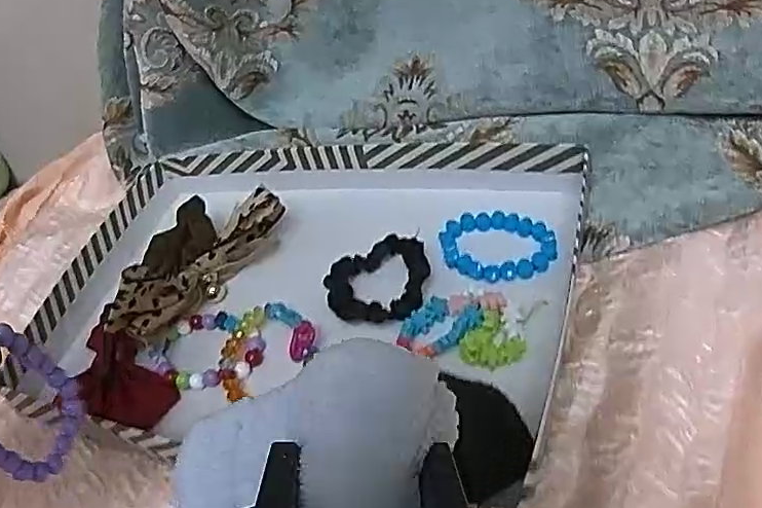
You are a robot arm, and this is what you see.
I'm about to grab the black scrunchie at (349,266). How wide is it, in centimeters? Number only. 5.9
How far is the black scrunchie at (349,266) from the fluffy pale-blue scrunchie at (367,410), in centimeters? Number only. 25.4
